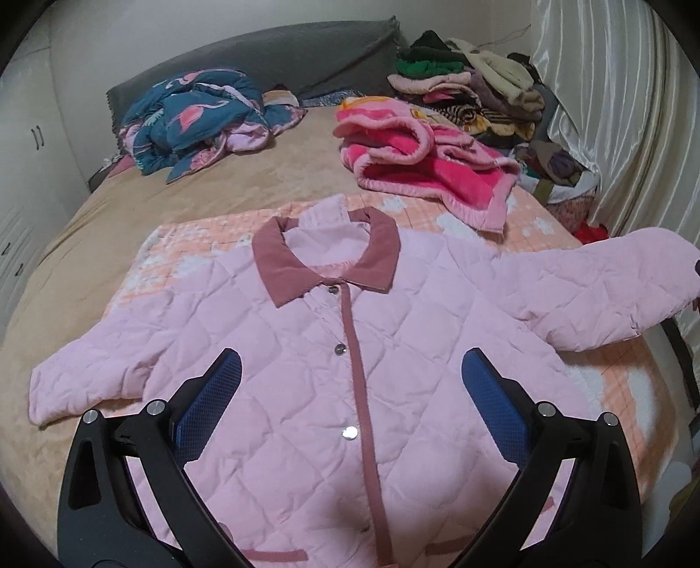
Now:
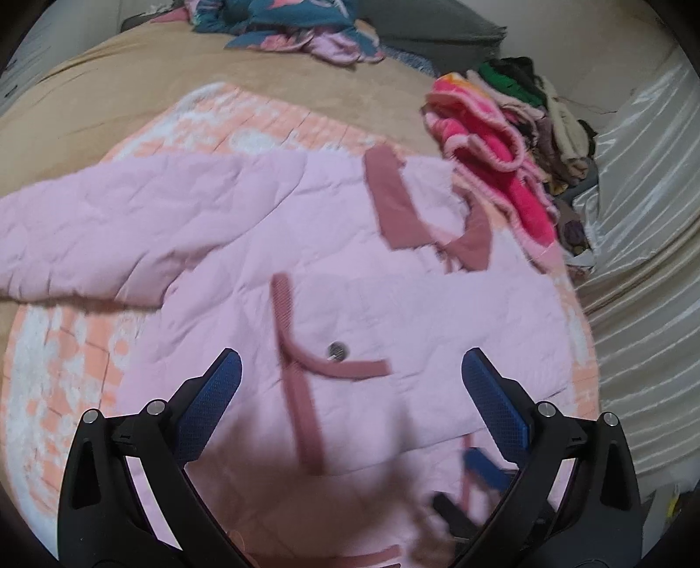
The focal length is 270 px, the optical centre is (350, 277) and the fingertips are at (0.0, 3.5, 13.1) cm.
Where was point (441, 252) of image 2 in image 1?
[333, 286]
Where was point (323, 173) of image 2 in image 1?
[224, 270]
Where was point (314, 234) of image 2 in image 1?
[219, 321]
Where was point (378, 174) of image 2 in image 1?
[262, 250]
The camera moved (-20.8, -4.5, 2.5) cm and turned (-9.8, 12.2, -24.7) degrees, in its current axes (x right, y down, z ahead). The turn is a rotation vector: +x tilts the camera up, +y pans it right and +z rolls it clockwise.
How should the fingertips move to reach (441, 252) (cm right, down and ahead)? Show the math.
Same point in image 1: (333, 286)
Lens distortion: small
Without the rotation = (333, 286) rotated by (9.8, -12.2, 24.7) degrees = (283, 219)
Shift in x = 283 − 441 = -158 px
Pixels from centre = 283 − 350 = -67 px
Depth = (focal length × move right − pixels from centre × move ahead) ÷ shift = (270 × (-20.8) − (-67) × 2.5) ÷ (-158) = (-5616 − (-167.5)) ÷ (-158) = -5448.5 ÷ (-158) = 34.5 cm
Right of the camera ≈ 12.1 cm
Down from the camera ≈ -3.4 cm
From the fingertips = (right, down, depth) − fingertips = (12.1, -3.4, 34.5) − (0.0, 3.5, 13.1) = (12.1, -6.9, 21.4) cm
Between the fingers? no
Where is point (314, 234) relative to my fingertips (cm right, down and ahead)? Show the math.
Same point in image 1: (219, 321)
Lens distortion: too large to triangulate
Depth by eye ≈ 26.5 cm
Right of the camera = (x − centre x) × depth ÷ focal length = (314 − 350) × 26.5 ÷ 270 = -3.5 cm
Down from the camera = (y − centre y) × depth ÷ focal length = (234 − 277) × 26.5 ÷ 270 = -4.2 cm
From the fingertips = (right, down, depth) − fingertips = (-3.5, -4.2, 26.5) − (0.0, 3.5, 13.1) = (-3.5, -7.7, 13.4) cm
Between the fingers? no
